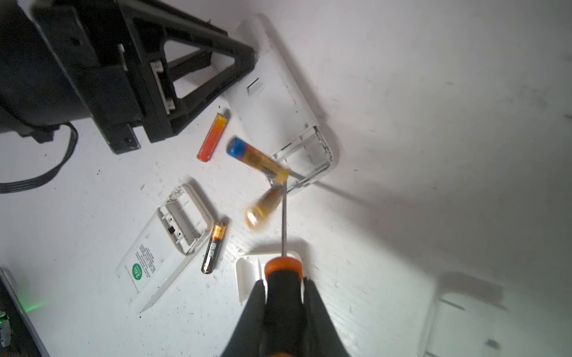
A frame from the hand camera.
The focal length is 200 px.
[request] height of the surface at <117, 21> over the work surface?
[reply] 9.2 cm
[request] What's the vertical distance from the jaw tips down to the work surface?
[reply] 5.8 cm
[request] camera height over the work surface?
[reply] 14.6 cm
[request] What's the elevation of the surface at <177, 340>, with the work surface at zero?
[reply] 0.0 cm
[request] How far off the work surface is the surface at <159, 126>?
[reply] 6.5 cm
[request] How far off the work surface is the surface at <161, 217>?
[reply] 1.7 cm
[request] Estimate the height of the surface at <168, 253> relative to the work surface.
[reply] 1.8 cm
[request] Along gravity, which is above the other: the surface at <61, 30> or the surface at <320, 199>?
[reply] the surface at <61, 30>
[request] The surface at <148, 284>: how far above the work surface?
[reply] 1.7 cm
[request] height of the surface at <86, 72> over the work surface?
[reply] 9.9 cm
